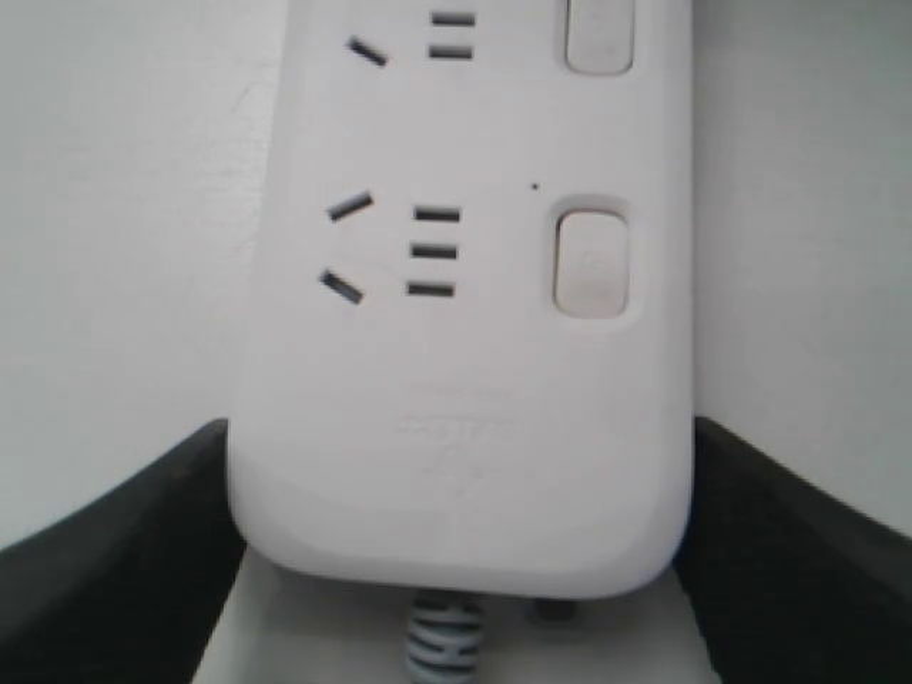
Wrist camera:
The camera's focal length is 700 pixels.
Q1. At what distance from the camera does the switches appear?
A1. 110 millimeters.

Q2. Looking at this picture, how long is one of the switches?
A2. 17 millimeters.

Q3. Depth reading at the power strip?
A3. 103 millimeters.

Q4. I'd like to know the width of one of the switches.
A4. 11 millimeters.

